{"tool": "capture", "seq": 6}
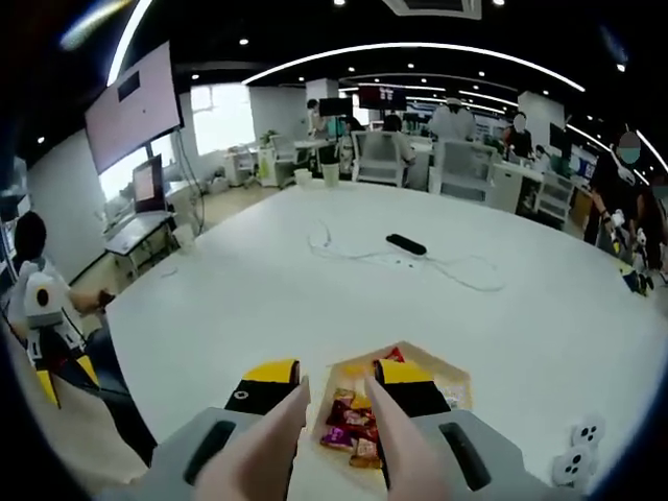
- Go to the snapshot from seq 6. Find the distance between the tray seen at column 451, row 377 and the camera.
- From the lens, the tray seen at column 451, row 377 is about 24.3 centimetres away.
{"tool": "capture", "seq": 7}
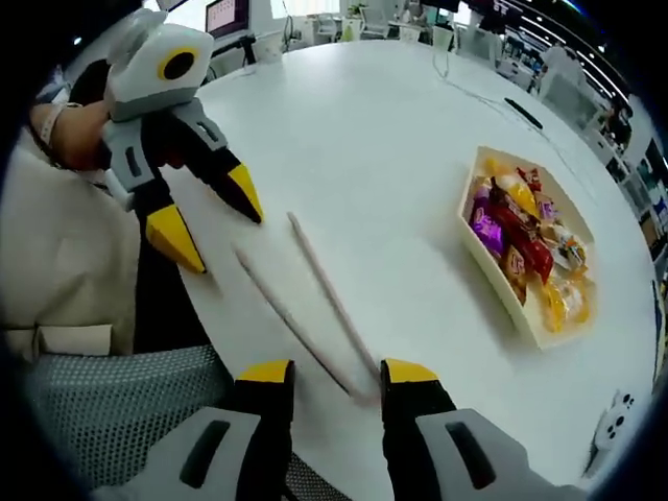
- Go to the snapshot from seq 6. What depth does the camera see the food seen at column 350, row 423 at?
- Measured from the camera, the food seen at column 350, row 423 is 20.0 centimetres away.
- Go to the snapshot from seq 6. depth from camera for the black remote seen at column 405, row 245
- The z-distance from the camera to the black remote seen at column 405, row 245 is 54.4 centimetres.
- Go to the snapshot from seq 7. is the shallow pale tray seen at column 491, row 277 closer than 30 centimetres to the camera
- Yes
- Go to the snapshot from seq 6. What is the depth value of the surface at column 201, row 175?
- The camera is separated from the surface at column 201, row 175 by 381.3 centimetres.
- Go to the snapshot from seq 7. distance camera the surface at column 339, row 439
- The surface at column 339, row 439 appears at a camera distance of 10.5 centimetres.
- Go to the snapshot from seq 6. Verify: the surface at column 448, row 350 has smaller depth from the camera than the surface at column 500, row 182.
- Yes
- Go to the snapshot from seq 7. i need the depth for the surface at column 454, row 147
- Measured from the camera, the surface at column 454, row 147 is 21.1 centimetres away.
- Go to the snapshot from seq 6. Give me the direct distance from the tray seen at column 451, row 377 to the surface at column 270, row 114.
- The tray seen at column 451, row 377 and the surface at column 270, row 114 are 619.2 centimetres apart.
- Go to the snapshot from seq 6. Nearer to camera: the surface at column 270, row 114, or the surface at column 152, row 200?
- From the camera's viewpoint, the closer of the surface at column 270, row 114 and the surface at column 152, row 200 is the surface at column 152, row 200.
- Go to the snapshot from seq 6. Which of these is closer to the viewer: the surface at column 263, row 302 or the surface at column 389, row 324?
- Between the surface at column 389, row 324 and the surface at column 263, row 302, the nearer to the camera turns out to be the surface at column 389, row 324.
